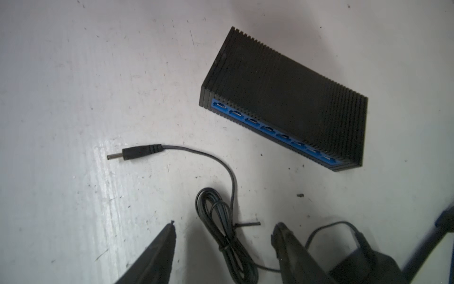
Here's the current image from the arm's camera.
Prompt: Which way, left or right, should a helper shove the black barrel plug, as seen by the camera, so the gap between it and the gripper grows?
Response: Left.

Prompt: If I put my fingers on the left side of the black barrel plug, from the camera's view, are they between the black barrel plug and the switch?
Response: No.

